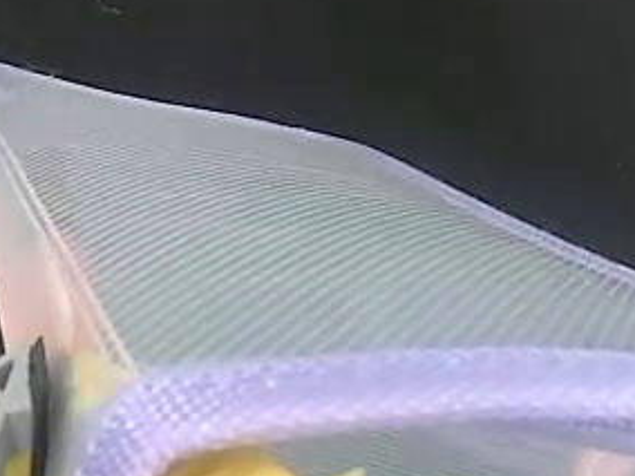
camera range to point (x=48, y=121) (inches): 9.0
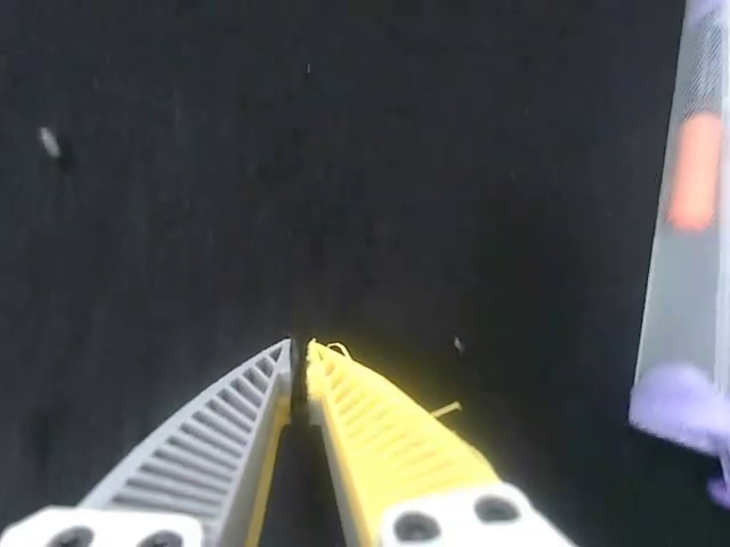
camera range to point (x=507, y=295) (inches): 6.4
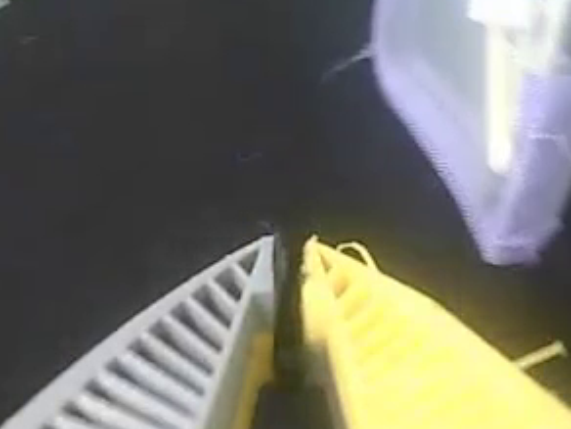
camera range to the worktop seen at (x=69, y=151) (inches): 15.7
